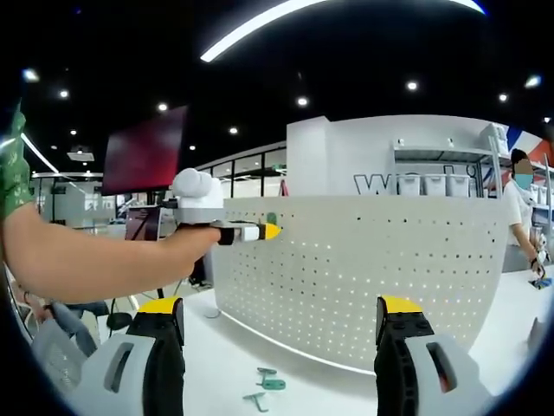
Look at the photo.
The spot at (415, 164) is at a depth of 2.0 m.
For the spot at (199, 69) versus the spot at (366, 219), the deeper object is the spot at (199, 69).
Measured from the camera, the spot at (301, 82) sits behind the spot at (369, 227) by 2.1 m.
